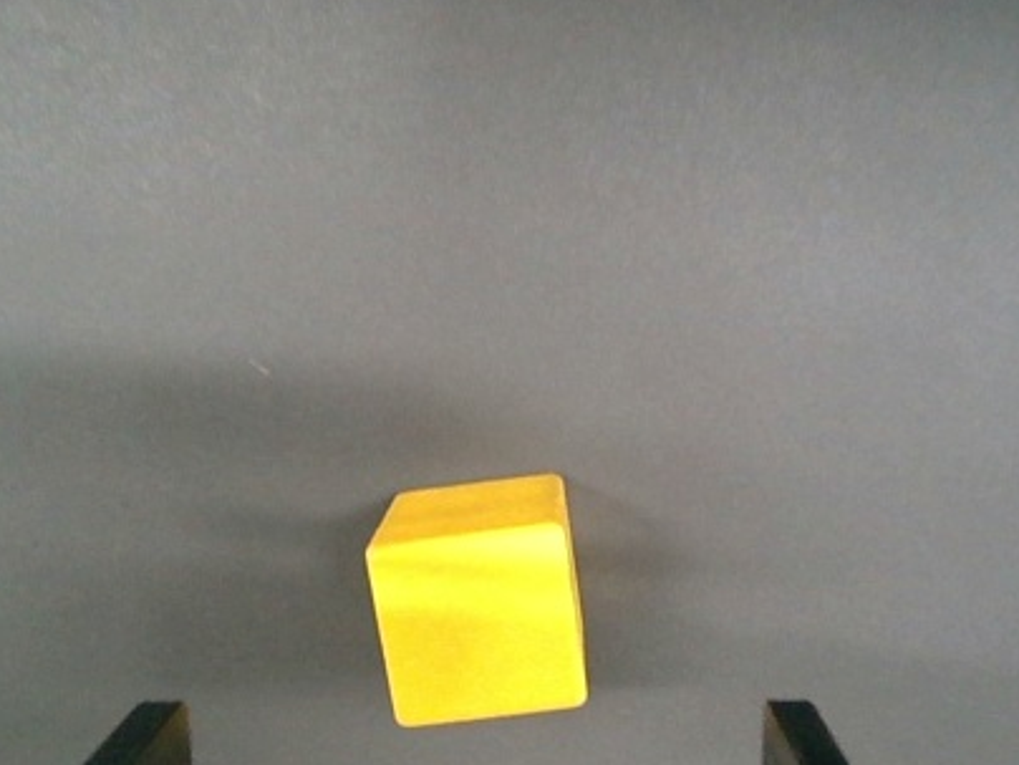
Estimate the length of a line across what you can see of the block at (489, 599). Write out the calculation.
Actual size ≈ 5.1 cm
Edge pixels: (374, 615), (579, 588)
Apparent size = √((579 − 374)² + (615 − 588)²) = 207 px
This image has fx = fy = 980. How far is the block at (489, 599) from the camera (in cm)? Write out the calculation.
Distance = focal length × actual size / apparent size = 980 × 5.1 / 207 = 24.1 cm
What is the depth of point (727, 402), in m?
0.284
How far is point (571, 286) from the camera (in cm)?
27.9
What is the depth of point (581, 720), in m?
0.301
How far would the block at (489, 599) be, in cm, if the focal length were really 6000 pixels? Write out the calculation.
Distance = focal length × actual size / apparent size = 6000 × 5.1 / 207 = 147.8 cm
